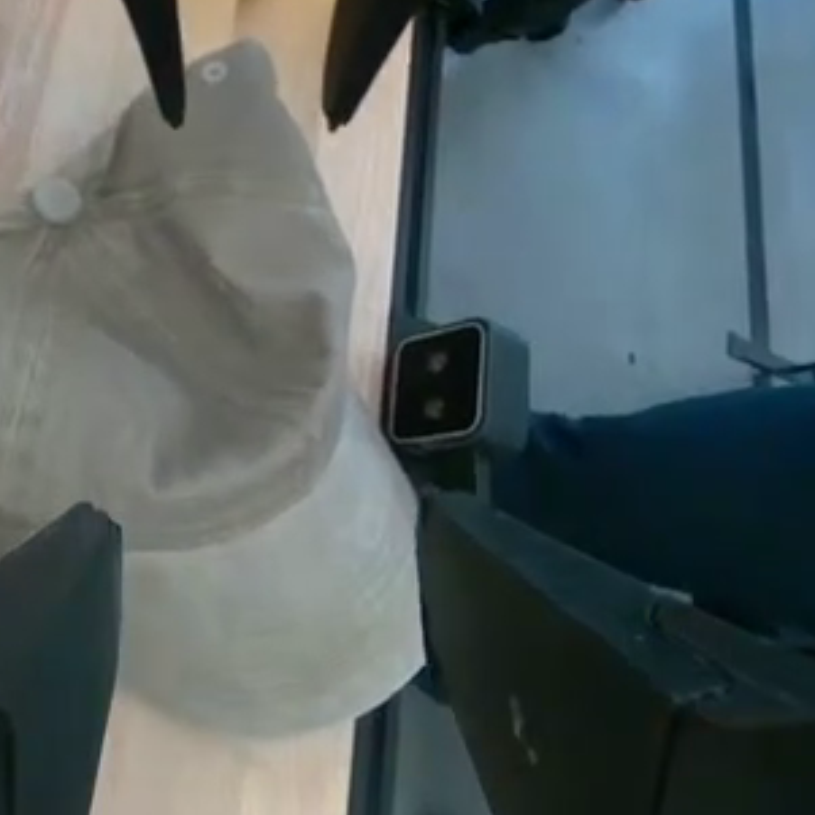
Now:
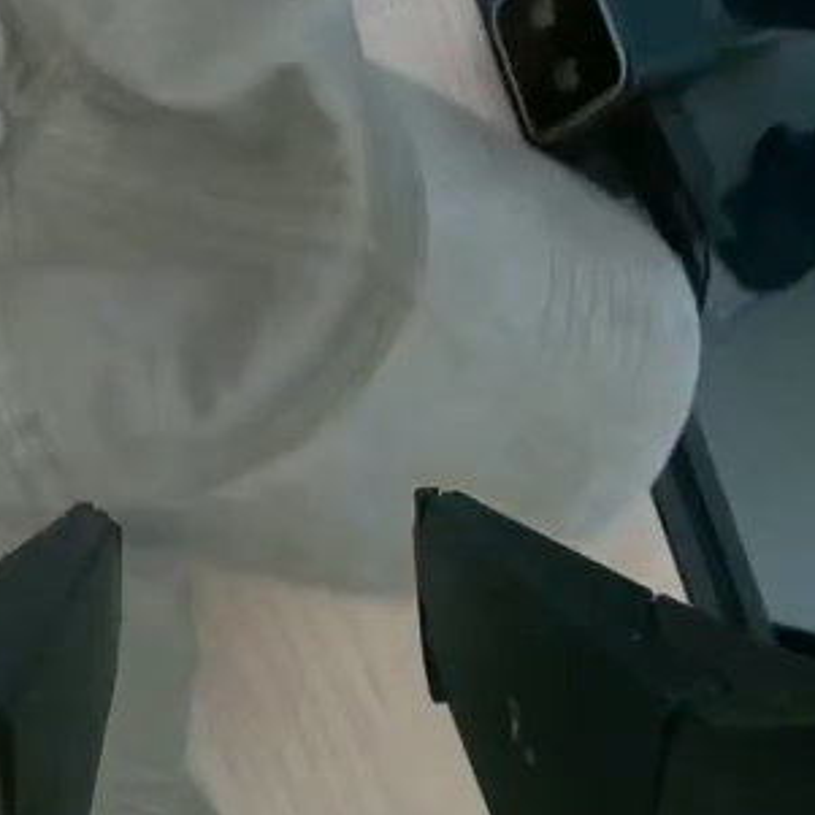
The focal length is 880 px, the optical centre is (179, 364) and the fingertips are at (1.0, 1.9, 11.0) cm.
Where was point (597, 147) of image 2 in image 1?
[426, 464]
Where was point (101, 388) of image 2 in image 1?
[98, 425]
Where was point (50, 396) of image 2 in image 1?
[60, 409]
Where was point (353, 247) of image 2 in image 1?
[307, 432]
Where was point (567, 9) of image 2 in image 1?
[452, 369]
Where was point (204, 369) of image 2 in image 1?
[169, 455]
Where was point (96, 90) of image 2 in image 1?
[148, 230]
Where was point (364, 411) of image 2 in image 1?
[242, 547]
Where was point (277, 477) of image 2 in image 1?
[171, 561]
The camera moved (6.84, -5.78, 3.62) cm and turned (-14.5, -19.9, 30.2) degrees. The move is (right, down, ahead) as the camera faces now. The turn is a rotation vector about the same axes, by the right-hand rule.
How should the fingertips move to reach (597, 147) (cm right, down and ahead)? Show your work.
Same point in image 1: (426, 464)
Lens distortion: small
Corrected for the turn = (426, 464) rotated by (14.5, 19.9, -30.2) degrees = (763, -14)
Parallax in x = 763 - 597 = 166 px
Pixels from centre = 763 - 179 = 584 px
Depth = (focal length * move right - pixels from centre * move ahead) / parallax = (880 * 6.84 - 584 * 3.62) / 166 = (6019.2 - 2114.08) / 166 = 3905.12 / 166 = 23.5 cm
Right of the camera = (x - centre x) * depth / focal length = (597 - 179) * 23.5 / 880 = 11.2 cm
Down from the camera = (y - centre y) * depth / focal length = (147 - 364) * 23.5 / 880 = -5.8 cm
From the fingertips = (right, down, depth) - fingertips = (11.2, -5.8, 23.5) - (1.0, 1.9, 11.0) = (10.2, -7.7, 12.5) cm
Would the fingertips close on that exact spot? no
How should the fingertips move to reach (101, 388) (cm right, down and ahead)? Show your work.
Same point in image 1: (98, 425)
Lens distortion: small
Corrected for the turn = (98, 425) rotated by (14.5, 19.9, -30.2) degrees = (381, 159)
Parallax in x = 381 - 101 = 280 px
Pixels from centre = 381 - 179 = 202 px
Depth = (focal length * move right - pixels from centre * move ahead) / parallax = (880 * 6.84 - 202 * 3.62) / 280 = (6019.2 - 731.24) / 280 = 5287.96 / 280 = 18.9 cm
Right of the camera = (x - centre x) * depth / focal length = (101 - 179) * 18.9 / 880 = -1.7 cm
Down from the camera = (y - centre y) * depth / focal length = (388 - 364) * 18.9 / 880 = 0.5 cm
From the fingertips = (right, down, depth) - fingertips = (-1.7, 0.5, 18.9) - (1.0, 1.9, 11.0) = (-2.7, -1.4, 7.9) cm
Would the fingertips close on that exact spot? no
